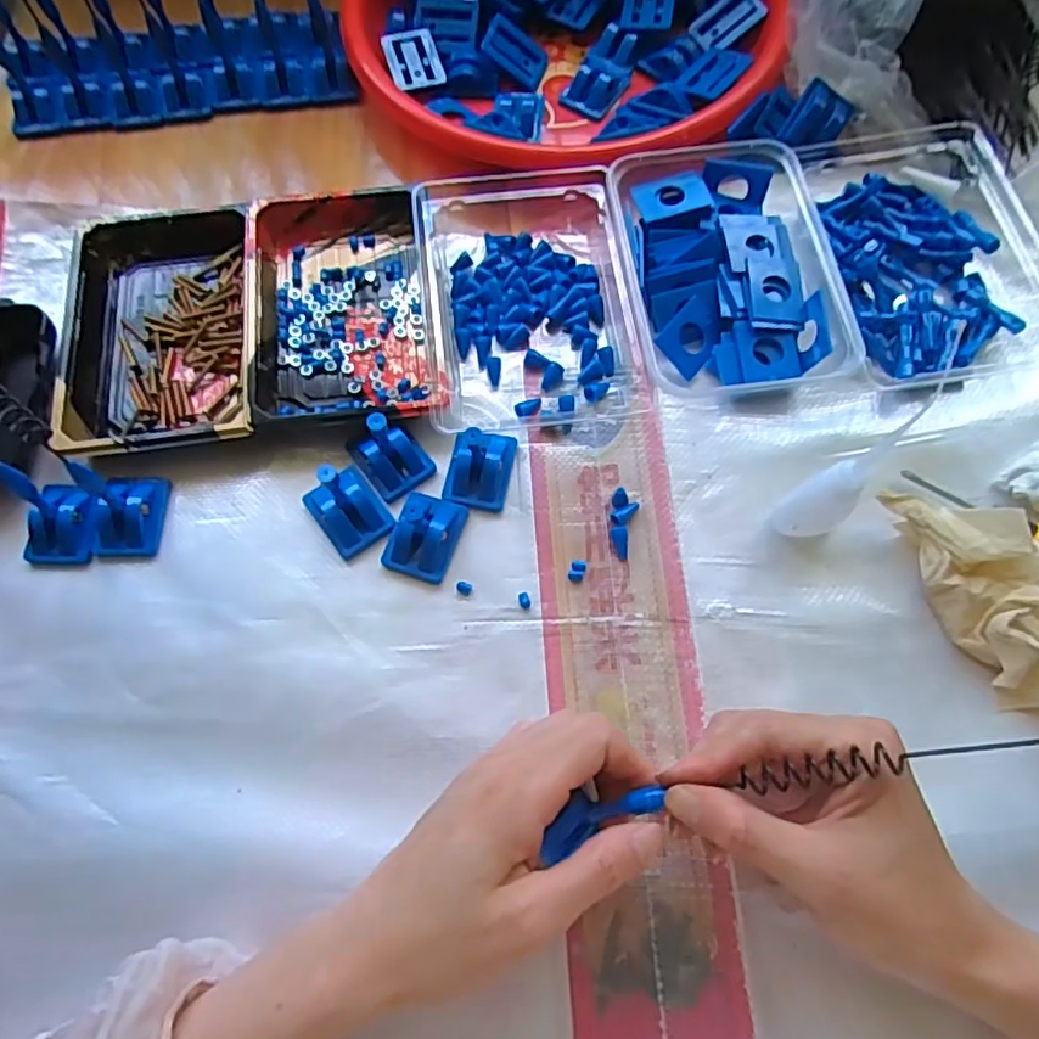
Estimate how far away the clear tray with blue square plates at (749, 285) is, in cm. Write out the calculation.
Edge pixels: (707, 146), (759, 392)
Physical size ≈ 14.6 cm
Size in pixels = √((759 - 707)² + (392 - 146)²) = 251 px
Focal length ≈ 700 px
Depth = focal length · physical size / size in pixels = 700 · 14.6 / 251 = 40.7 cm
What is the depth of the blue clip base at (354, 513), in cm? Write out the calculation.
Edge pixels: (318, 468), (373, 544)
Physical size ≈ 4.8 cm
Size in pixels = √((373 - 318)² + (544 - 468)²) = 94 px
Depth = focal length · physical size / size in pixels = 700 · 4.8 / 94 = 35.7 cm
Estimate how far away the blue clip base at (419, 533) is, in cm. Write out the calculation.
Edge pixels: (440, 498), (409, 577)
Physical size ≈ 4.4 cm
Size in pixels = √((440 - 409)² + (577 - 498)²) = 85 px
Depth = focal length · physical size / size in pixels = 700 · 4.4 / 85 = 36.2 cm
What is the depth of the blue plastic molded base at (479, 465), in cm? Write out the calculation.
Edge pixels: (488, 432), (470, 508)
Physical size ≈ 4.2 cm
Size in pixels = √((488 - 470)² + (508 - 432)²) = 78 px
Depth = focal length · physical size / size in pixels = 700 · 4.2 / 78 = 37.7 cm
